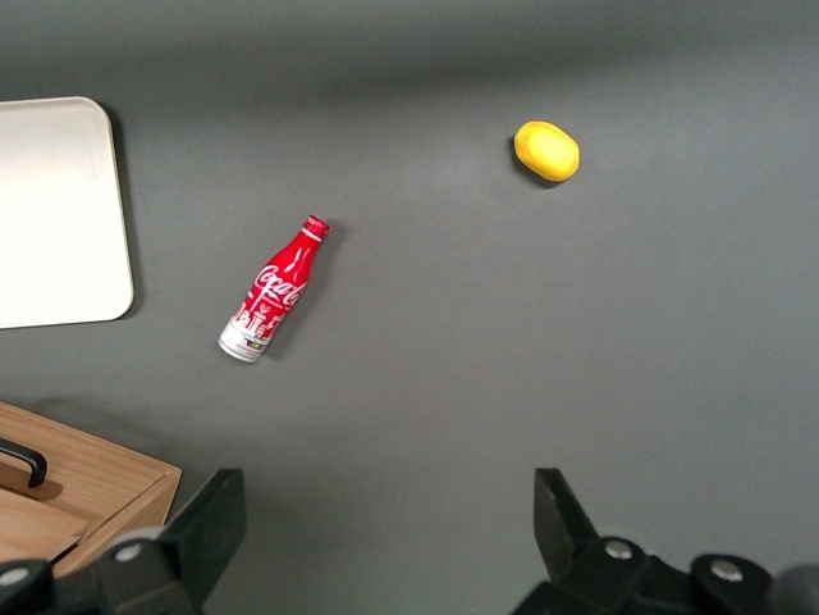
- If this photo were flipped upside down, would the red cola bottle near x=273, y=290 appear above the yellow lemon?
- yes
- Reading the image line by line, starting at the top like a page of text, which of the yellow lemon or the red cola bottle near x=273, y=290 comes earlier?
- the yellow lemon
- Told to pick the object farther left in the photo, which should the robot choose: the red cola bottle near x=273, y=290 or the yellow lemon?
- the red cola bottle
- If the red cola bottle near x=273, y=290 tows the yellow lemon behind it, which way is the pair heading in the image, left or right?
- left
